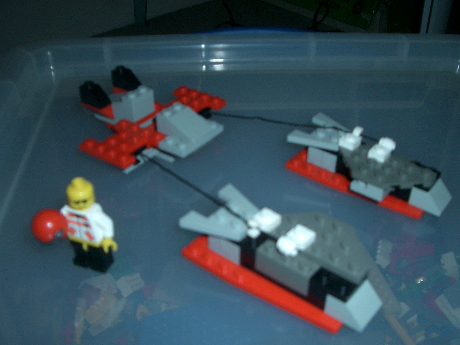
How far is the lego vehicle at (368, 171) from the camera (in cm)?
26.9
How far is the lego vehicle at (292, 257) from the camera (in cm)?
22.0
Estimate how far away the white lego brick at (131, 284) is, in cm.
50.1
